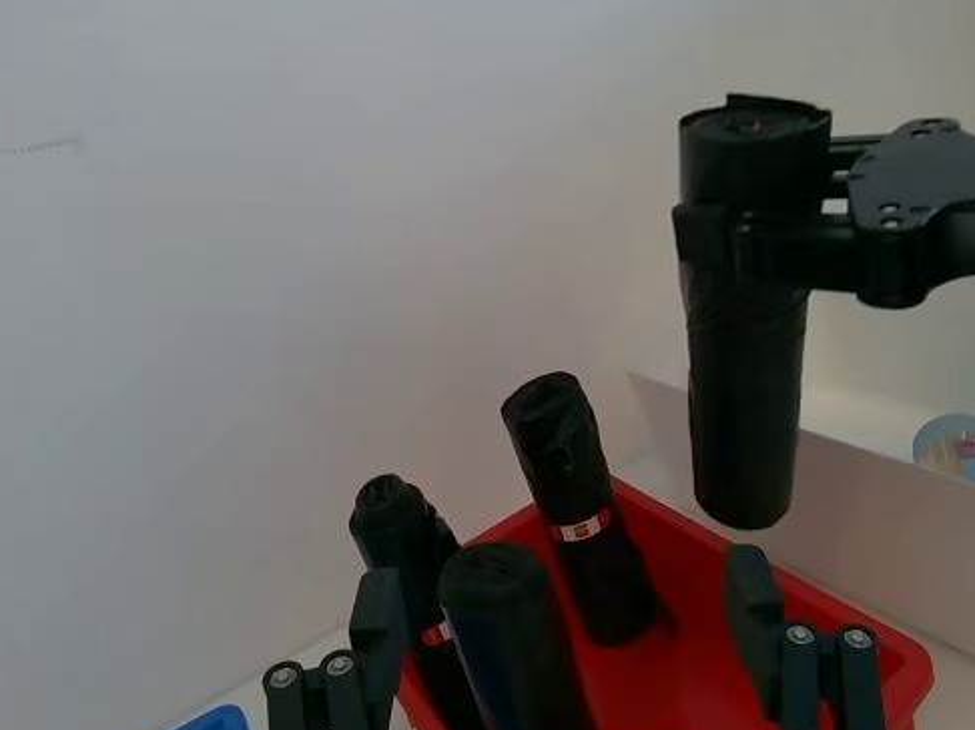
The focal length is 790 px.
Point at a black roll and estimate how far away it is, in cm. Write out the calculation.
Pixel: (548, 416)
Edge pixels: (546, 523), (612, 498)
Apparent size = sqrt((612 - 546)^2 + (523 - 498)^2) = 71 px
Physical size ≈ 3.7 cm
Depth = focal length * physical size / apparent size = 790 * 3.7 / 71 = 41.2 cm
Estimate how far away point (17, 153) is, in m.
0.41
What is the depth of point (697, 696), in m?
0.41
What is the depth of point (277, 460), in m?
0.50
